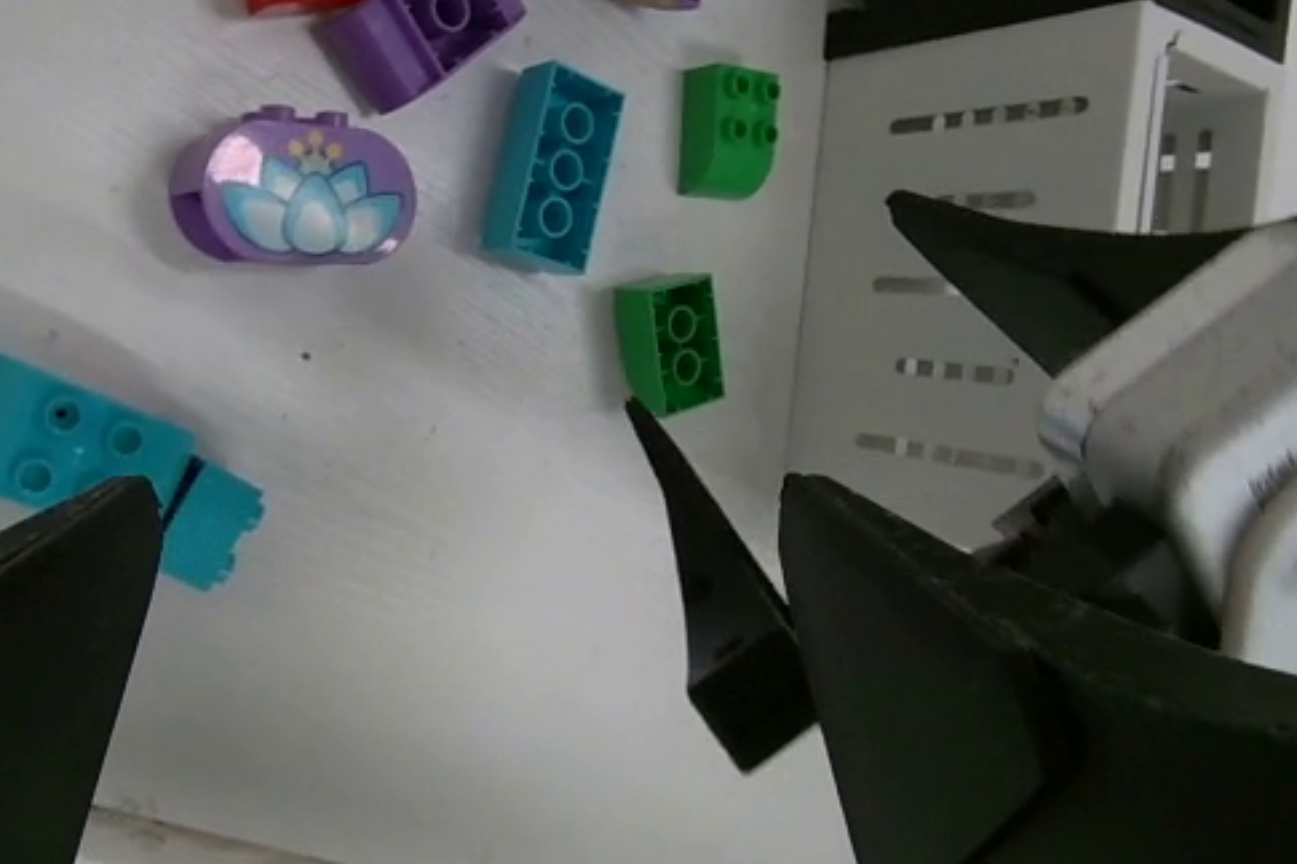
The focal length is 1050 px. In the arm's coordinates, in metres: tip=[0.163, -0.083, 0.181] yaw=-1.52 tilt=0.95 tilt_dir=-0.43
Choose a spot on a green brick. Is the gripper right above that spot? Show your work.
Green brick: at (664, 316)
Where the gripper would land: (144, 400)
Error right in the picture: about 0.178 m
Error up in the picture: about 0.020 m
Picture right, in the arm's axes = (cos(yaw), sin(yaw)) = (cos(-1.52), sin(-1.52)) = (0.051, -0.999)
Picture up, in the arm's axes = (-sin(yaw), cos(yaw)) = (0.999, 0.051)
Move = error right * picture right + error up * picture up = 0.178 * (0.051, -0.999) + 0.020 * (0.999, 0.051) = (0.029, -0.177) m
New position = tip + move = (0.163, -0.083) + (0.029, -0.177) = (0.192, -0.260) m
Length of the move = sqrt(0.029^2 + (-0.177)^2) = 0.179 m
Lined up (within 0.02 m)? 0.179 >= 0.02, so no
